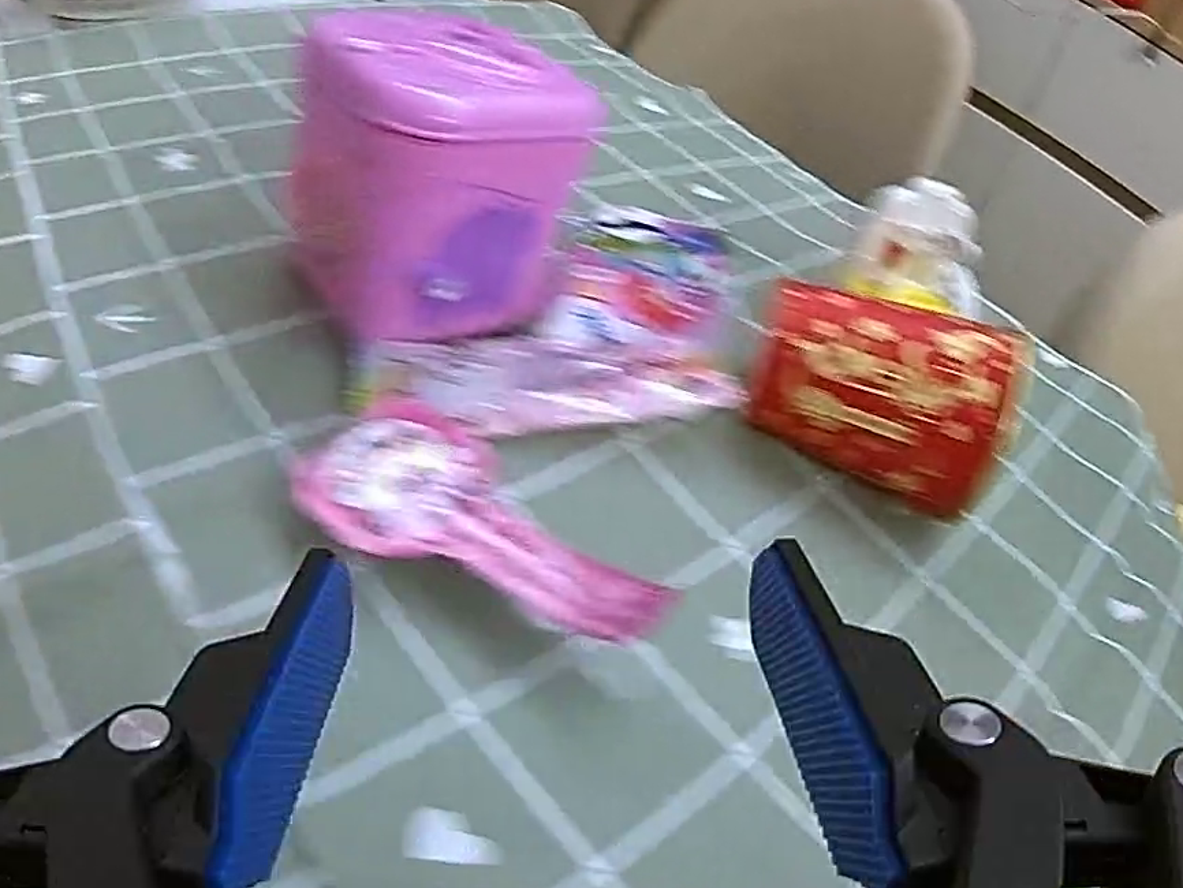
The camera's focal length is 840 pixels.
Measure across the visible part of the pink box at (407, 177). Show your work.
Actual size ~ 8.6 cm
Edge pixels: (294, 168), (570, 191)
Apparent size = sqrt((570 - 294)**2 + (191 - 168)**2) = 277 px
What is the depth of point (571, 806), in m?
0.167
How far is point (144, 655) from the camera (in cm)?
16.6
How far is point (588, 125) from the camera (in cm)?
24.0
